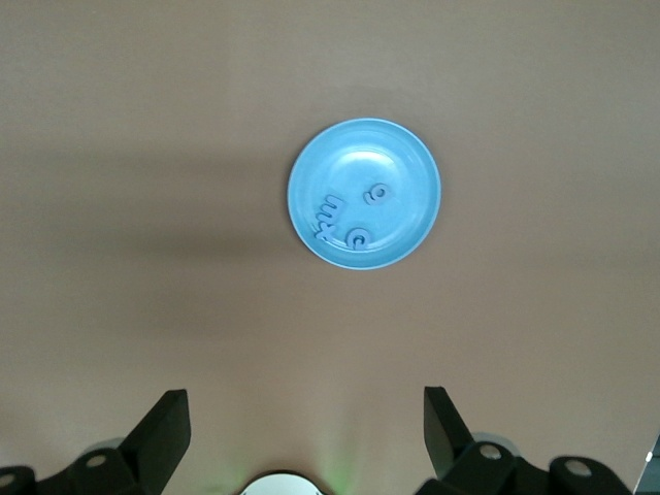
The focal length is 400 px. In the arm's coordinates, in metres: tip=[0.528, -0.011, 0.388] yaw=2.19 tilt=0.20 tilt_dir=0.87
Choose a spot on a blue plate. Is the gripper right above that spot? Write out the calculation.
Blue plate: at (365, 179)
Where the gripper would land: (306, 207)
Gap right in the picture ≈ 0.077 m
Gap up in the picture ≈ 0.034 m
Picture right, in the arm's axes = (cos(yaw), sin(yaw)) = (cos(2.19), sin(2.19)) = (-0.580, 0.814)
Picture up, in the arm's axes = (-sin(yaw), cos(yaw)) = (-0.814, -0.580)
Move = gap right · picture right + gap up · picture up = 0.077 · (-0.580, 0.814) + 0.034 · (-0.814, -0.580) = (-0.072, 0.043) m
Target = tip + move = (0.528, -0.011) + (-0.072, 0.043) = (0.456, 0.032) m
Length of the move = √((-0.072)² + 0.043²) = 0.084 m
Lined up (within 0.02 m)? 0.084 ≥ 0.02, so no
